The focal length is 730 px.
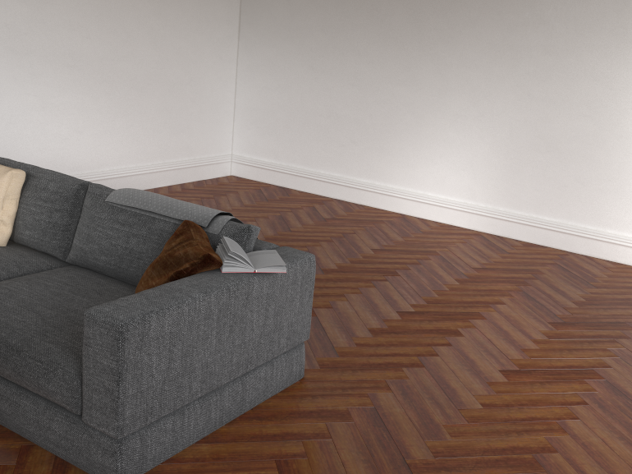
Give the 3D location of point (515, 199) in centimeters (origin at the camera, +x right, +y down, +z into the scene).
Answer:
(183, -35, 670)

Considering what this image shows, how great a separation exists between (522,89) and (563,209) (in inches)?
44.6

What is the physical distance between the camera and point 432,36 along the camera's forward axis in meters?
6.86

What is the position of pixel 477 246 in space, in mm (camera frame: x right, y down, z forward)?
(1418, 80, 6391)

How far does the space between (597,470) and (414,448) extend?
767mm

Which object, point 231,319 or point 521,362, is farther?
point 521,362

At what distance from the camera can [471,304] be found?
490 centimetres

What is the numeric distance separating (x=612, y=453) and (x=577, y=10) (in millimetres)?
4201

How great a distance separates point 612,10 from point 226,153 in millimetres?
4271

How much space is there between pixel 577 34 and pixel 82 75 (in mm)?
4275

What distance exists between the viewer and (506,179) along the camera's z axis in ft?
22.0

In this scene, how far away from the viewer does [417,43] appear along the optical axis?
696cm

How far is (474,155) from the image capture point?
6.84m

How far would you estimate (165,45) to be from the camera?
23.6 ft

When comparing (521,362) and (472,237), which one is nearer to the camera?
(521,362)

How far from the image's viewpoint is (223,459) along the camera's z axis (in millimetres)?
2866

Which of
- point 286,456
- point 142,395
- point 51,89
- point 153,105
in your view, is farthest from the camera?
point 153,105

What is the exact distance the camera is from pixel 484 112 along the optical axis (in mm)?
6717

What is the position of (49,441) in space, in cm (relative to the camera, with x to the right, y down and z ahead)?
(-103, 79, 279)

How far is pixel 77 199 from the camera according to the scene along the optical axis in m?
3.89

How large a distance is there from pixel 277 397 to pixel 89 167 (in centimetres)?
406

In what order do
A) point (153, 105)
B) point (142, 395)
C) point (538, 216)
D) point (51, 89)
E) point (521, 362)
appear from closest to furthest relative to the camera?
point (142, 395) → point (521, 362) → point (51, 89) → point (538, 216) → point (153, 105)

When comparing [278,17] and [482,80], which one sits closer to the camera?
[482,80]
